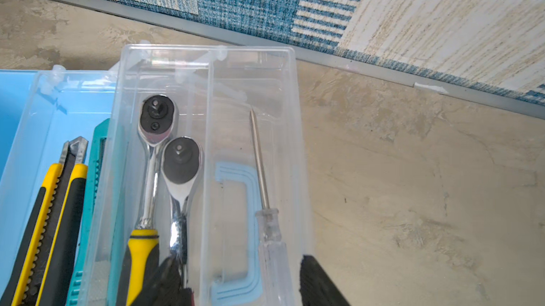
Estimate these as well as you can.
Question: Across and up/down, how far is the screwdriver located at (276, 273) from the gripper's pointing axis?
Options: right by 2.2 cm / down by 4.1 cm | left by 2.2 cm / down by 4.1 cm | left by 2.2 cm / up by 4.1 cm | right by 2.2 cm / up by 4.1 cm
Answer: right by 2.2 cm / down by 4.1 cm

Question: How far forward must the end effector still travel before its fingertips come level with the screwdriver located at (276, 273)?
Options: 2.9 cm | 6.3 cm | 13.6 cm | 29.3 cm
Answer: 2.9 cm

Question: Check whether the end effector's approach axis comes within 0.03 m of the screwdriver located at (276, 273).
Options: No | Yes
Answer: No

